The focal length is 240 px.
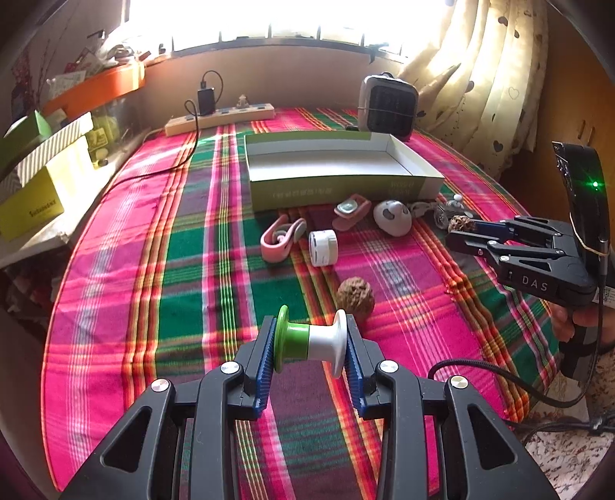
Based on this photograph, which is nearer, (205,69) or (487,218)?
(487,218)

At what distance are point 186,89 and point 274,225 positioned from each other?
61.5 centimetres

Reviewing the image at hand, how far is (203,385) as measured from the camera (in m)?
0.063

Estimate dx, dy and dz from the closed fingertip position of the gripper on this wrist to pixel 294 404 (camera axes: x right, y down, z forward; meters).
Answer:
(-0.008, 0.051, -0.006)

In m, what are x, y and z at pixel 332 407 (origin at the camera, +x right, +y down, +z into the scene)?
(0.015, 0.088, 0.124)

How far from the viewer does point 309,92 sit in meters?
0.572

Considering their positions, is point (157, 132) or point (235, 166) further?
point (157, 132)

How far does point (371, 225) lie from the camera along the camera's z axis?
23.5 cm

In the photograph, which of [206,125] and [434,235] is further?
[206,125]

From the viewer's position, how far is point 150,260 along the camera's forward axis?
7.33 inches

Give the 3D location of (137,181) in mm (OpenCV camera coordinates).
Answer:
(-260, -122, 278)

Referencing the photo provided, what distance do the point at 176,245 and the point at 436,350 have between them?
0.788 feet

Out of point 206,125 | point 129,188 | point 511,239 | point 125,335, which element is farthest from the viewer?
point 206,125

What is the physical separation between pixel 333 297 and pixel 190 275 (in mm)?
118

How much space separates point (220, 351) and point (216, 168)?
0.258 meters

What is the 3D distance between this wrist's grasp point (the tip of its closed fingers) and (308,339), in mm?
31

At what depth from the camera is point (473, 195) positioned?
1.037 feet

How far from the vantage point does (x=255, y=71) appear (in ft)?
1.623

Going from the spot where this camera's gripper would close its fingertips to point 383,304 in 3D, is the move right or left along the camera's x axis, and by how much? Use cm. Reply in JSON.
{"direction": "right", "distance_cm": 5.8}

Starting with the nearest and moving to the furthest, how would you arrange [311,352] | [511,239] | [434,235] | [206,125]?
[311,352], [511,239], [434,235], [206,125]

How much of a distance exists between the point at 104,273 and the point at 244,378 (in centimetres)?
20.9

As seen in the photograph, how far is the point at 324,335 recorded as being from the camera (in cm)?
9.9

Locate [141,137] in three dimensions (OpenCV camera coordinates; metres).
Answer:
(-0.450, -0.337, 0.460)

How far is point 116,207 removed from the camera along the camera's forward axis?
0.782ft

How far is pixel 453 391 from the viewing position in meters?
0.056

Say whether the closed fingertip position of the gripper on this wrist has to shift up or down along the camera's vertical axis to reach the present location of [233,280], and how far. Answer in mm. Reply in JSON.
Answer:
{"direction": "up", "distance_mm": 20}

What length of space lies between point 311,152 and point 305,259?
0.218 meters
